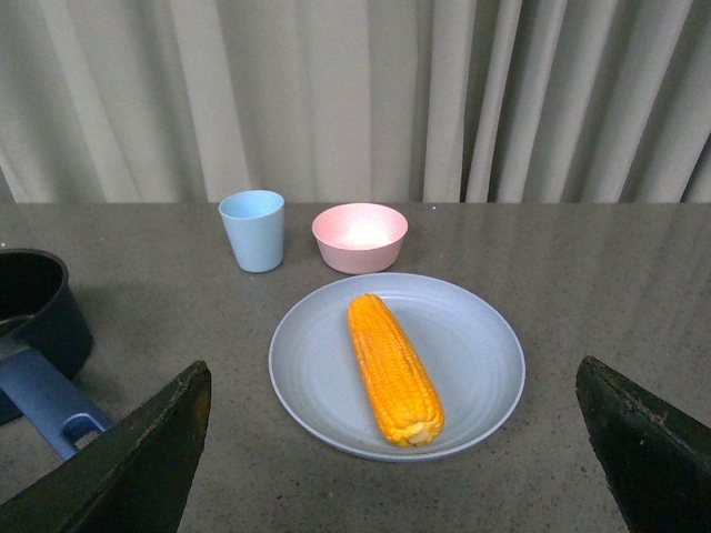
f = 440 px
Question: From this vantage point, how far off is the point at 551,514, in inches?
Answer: 12 inches.

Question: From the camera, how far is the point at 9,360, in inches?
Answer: 13 inches.

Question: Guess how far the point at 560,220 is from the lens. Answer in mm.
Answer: 681 millimeters.

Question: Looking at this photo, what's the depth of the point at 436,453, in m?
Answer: 0.32 meters.

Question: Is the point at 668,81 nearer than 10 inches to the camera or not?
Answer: No.

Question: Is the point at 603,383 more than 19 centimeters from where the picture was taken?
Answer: No.

